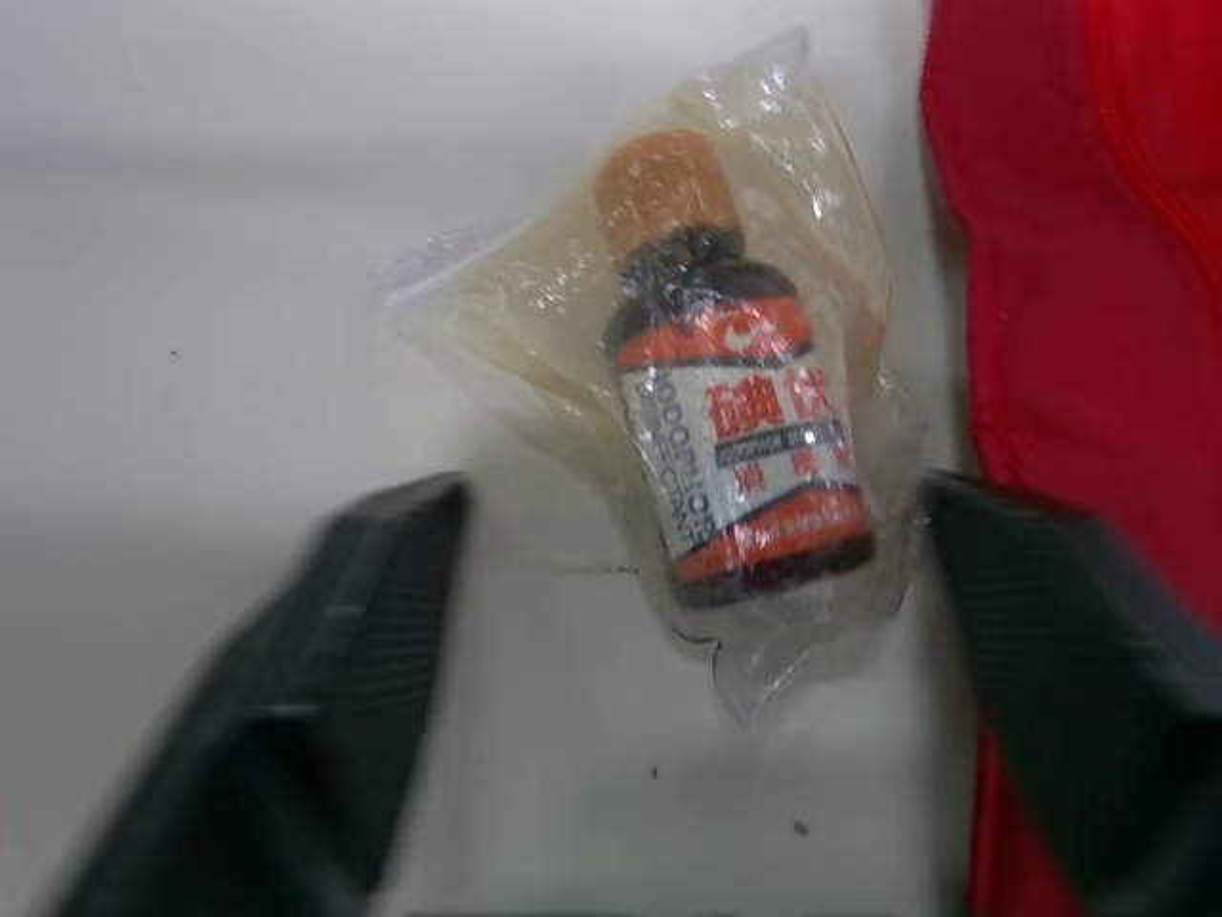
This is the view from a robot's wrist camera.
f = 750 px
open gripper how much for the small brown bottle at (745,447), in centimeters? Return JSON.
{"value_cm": 2.5}
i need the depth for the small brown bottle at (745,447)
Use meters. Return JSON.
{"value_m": 0.088}
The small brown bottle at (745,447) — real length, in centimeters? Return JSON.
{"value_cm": 6.2}
